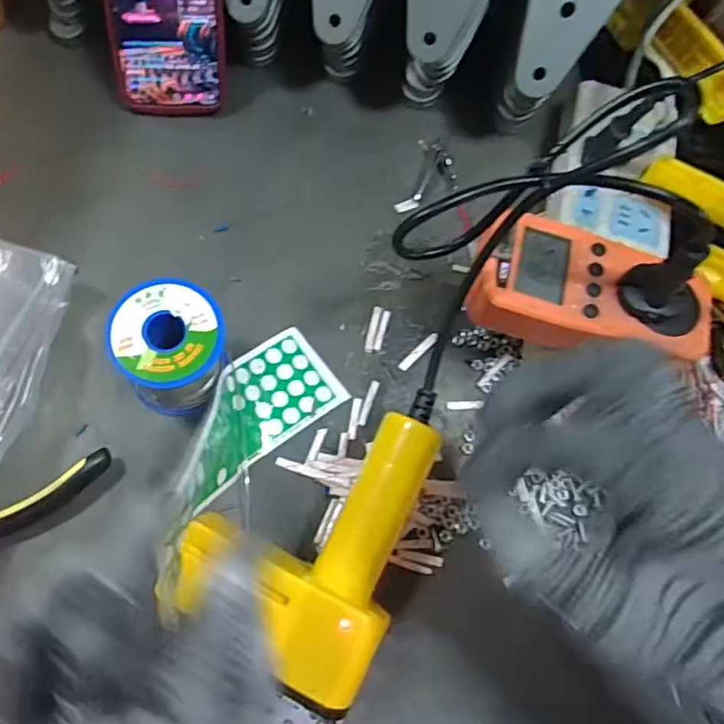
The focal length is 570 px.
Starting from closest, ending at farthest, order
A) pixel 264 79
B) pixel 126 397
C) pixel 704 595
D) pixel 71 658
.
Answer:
pixel 71 658 < pixel 704 595 < pixel 126 397 < pixel 264 79

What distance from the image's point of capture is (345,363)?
1.264 ft

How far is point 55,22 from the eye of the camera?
426mm

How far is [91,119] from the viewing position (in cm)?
41.9

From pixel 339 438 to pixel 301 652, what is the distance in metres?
0.130

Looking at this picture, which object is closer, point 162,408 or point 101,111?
point 162,408

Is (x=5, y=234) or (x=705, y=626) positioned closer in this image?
(x=705, y=626)

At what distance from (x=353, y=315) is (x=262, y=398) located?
88 mm

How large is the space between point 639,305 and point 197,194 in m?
0.295

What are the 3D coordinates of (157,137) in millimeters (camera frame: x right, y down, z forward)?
(-160, -174, 418)

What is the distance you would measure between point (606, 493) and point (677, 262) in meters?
0.179

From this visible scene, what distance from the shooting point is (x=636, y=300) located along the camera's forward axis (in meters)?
0.344

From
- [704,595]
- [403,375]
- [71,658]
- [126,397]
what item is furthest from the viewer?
[403,375]

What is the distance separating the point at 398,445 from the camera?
12.04 inches

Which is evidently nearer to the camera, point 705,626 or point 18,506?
point 705,626

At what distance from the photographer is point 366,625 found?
0.938 feet

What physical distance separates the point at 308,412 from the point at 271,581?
0.388 ft

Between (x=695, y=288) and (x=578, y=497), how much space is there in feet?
0.731

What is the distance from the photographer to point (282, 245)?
40.4 cm

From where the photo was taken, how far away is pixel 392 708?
0.321 meters

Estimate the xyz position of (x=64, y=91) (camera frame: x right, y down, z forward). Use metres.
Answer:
(-0.241, -0.219, 0.423)

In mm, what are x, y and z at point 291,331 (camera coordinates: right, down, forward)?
(-51, -21, 383)

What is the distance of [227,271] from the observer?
0.390 m
